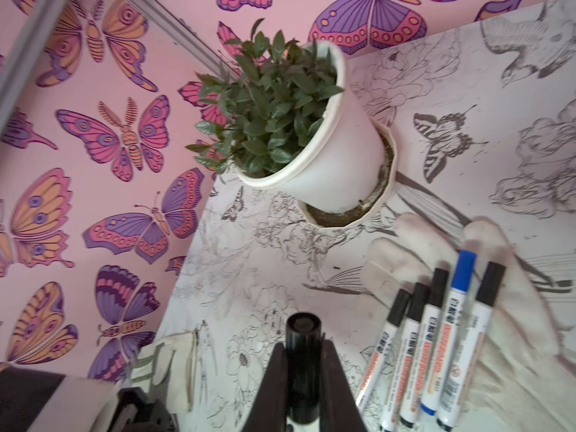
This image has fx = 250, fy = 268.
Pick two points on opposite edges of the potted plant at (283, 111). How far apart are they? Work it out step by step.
Physical size: about 21.7 cm
Edges: (202, 84), (383, 146)
Apparent size = sqrt((383 - 202)^2 + (146 - 84)^2) = 191 px
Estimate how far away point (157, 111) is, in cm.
60.0
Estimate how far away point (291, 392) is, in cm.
8.3
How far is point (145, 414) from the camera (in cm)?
18.2
